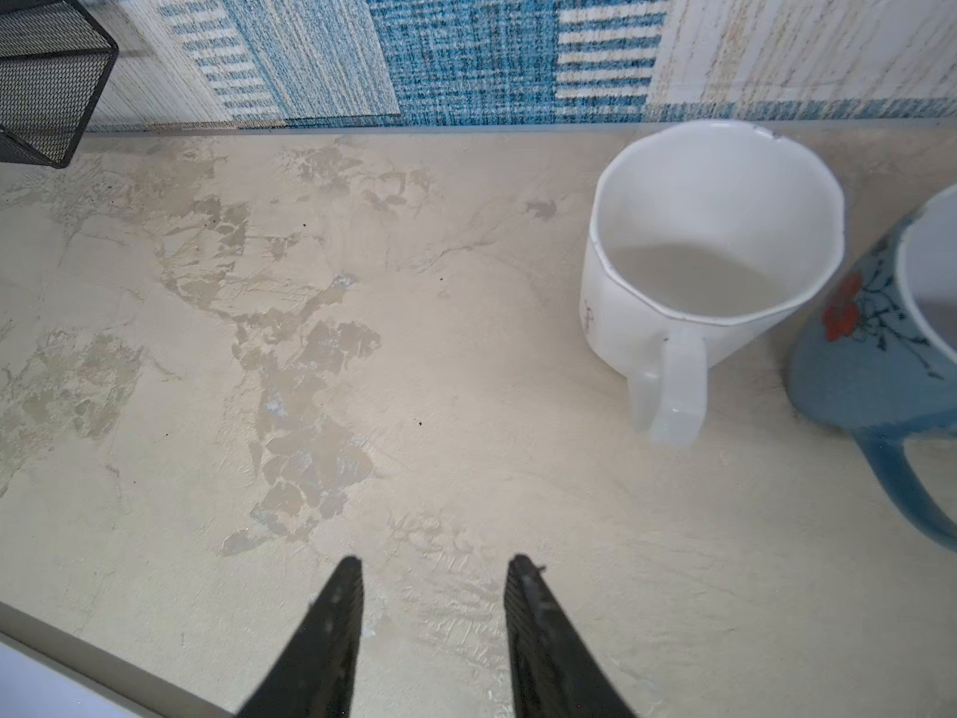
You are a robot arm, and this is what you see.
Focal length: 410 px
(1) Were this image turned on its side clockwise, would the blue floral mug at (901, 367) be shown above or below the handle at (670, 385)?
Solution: below
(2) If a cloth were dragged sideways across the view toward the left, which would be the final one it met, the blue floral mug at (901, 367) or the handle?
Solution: the handle
